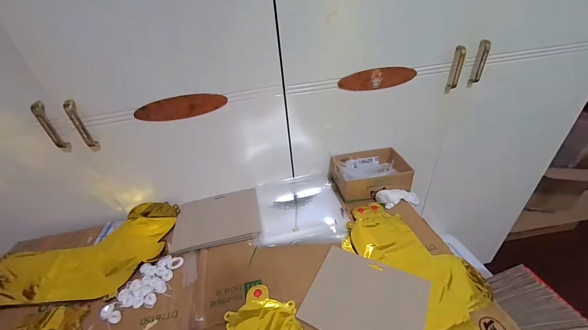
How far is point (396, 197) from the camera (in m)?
0.630
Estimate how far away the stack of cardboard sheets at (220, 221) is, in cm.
64.2
